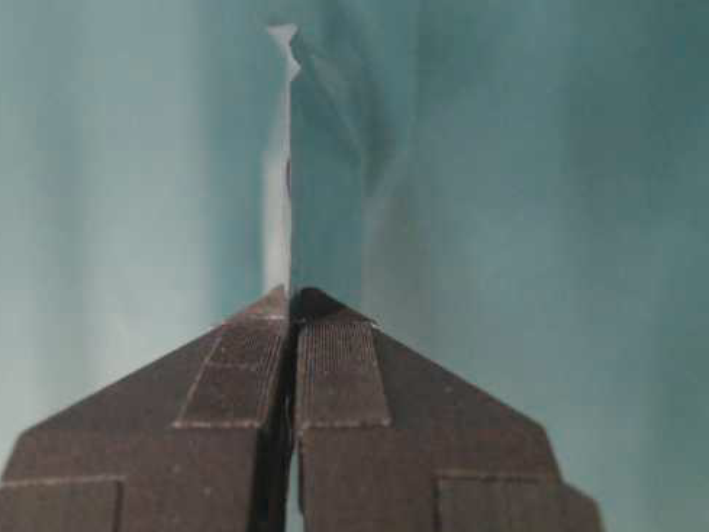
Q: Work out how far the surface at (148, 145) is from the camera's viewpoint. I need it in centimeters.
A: 30.9 centimeters, roughly.
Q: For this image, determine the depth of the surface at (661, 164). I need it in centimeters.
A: Somewhere near 30.2 centimeters.
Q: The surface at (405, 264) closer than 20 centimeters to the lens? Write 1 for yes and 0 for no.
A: 0
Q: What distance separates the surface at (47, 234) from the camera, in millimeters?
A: Looks like 322 millimeters.
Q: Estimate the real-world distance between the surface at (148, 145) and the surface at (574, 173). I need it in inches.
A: It's about 5.4 inches.
